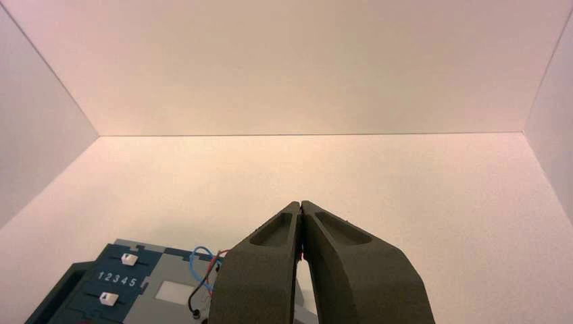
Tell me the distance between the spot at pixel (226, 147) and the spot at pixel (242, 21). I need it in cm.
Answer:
30.7cm.
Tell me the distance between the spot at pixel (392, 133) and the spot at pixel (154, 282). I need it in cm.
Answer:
56.0cm.
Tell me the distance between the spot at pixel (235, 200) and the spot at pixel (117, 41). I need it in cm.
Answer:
46.4cm.
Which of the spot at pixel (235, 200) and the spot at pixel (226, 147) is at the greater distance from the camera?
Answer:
The spot at pixel (226, 147).
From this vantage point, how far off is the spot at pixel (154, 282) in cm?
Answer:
39.5cm.
